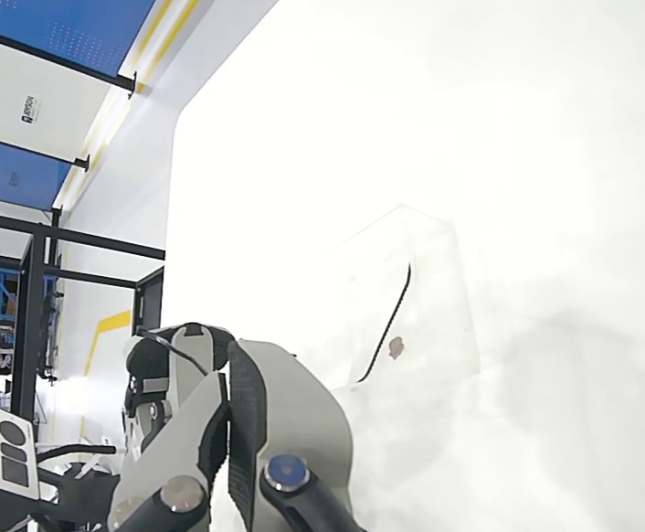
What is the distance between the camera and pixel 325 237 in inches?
14.84

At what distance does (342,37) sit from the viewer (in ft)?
1.386

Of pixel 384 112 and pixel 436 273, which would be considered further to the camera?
pixel 384 112

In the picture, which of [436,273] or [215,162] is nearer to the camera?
[436,273]

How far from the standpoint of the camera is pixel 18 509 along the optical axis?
0.619ft

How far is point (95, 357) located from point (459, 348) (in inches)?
130.50

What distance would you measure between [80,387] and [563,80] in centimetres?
368.9

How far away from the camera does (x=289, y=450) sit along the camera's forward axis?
3.32 inches

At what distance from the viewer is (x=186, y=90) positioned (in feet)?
8.648

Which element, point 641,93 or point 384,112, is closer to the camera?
point 641,93

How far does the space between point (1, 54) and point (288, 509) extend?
416.8cm

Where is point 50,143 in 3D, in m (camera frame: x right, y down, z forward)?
(-2.527, -1.151, 3.961)

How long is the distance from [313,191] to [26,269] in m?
0.969

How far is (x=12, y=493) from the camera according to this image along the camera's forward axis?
185 millimetres

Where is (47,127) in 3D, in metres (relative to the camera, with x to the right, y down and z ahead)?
(-2.450, -1.243, 3.801)

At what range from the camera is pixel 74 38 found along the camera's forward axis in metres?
3.037

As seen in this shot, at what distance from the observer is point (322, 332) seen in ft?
1.165
